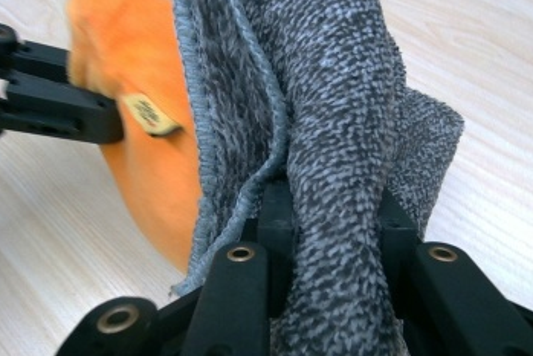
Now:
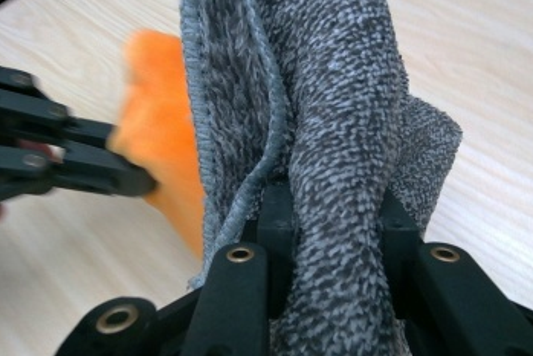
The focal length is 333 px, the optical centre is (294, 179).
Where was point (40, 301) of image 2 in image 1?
out of view
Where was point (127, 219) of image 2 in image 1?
[93, 189]
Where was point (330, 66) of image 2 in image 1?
moved
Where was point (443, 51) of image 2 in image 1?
[444, 18]
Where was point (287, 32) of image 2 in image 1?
moved
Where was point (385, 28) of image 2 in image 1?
moved
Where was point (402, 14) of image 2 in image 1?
out of view
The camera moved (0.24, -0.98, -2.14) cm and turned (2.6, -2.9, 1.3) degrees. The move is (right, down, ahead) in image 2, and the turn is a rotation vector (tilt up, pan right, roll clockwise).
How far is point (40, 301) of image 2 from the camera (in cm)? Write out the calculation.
In image 1: out of view, so can't triangulate
Depth ≈ 22.7 cm
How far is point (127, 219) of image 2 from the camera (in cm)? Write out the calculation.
In image 1: (93, 189)
Lens distortion: small
Corrected for the turn = (93, 189) rotated by (-2.6, 2.9, -1.3) degrees = (115, 208)
Shift in x = 115 - 127 = -12 px
Pixels from centre = 115 - 294 = -179 px
Depth = (focal length * move right - pixels from centre * move ahead) / shift = (333 * 0.24 - (-179) * (-2.14)) / (-12) = (79.92 - 383.06) / (-12) = -303.14 / (-12) = 25.3 cm
